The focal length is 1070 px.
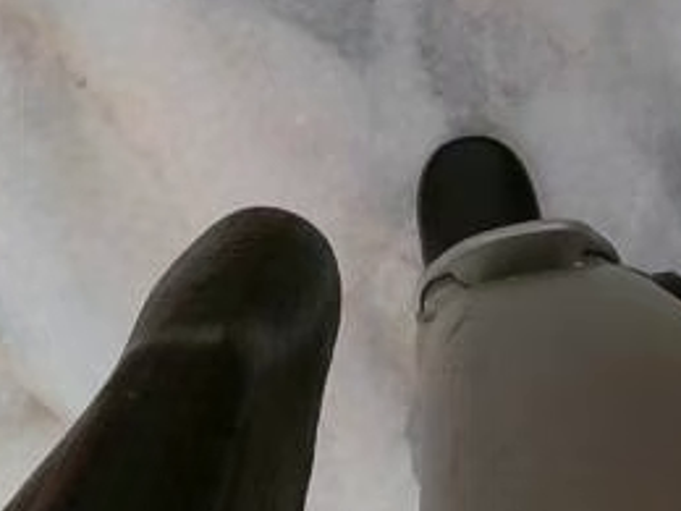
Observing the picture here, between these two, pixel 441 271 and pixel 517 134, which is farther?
pixel 517 134

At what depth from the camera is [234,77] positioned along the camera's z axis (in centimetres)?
62.3

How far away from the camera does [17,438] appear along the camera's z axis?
0.655m

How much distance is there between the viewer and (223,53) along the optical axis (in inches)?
24.50

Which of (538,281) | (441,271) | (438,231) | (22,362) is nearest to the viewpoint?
(538,281)

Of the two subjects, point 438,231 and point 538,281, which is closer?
point 538,281

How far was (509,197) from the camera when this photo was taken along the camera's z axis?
579 millimetres

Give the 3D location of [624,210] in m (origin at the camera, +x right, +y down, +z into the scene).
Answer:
(0.167, -0.026, 0.610)

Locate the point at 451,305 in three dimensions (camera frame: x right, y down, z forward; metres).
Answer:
(0.025, 0.011, 0.241)

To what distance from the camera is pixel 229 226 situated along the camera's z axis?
0.335ft

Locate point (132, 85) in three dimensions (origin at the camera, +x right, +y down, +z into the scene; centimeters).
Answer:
(-11.6, -9.7, 62.9)

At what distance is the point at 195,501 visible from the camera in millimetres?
65

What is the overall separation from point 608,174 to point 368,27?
0.536 ft

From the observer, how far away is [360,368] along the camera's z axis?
633mm

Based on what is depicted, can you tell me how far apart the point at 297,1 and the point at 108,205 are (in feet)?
0.521

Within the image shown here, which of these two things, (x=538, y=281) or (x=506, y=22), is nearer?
(x=538, y=281)

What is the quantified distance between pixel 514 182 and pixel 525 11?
101mm

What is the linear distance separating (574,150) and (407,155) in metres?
0.098

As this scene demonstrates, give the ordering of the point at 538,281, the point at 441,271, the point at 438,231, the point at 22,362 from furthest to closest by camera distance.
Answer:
the point at 22,362
the point at 438,231
the point at 441,271
the point at 538,281

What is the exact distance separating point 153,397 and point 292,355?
0.054 feet

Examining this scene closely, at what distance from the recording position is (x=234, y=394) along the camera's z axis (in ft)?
0.241

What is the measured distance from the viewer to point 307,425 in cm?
9.3
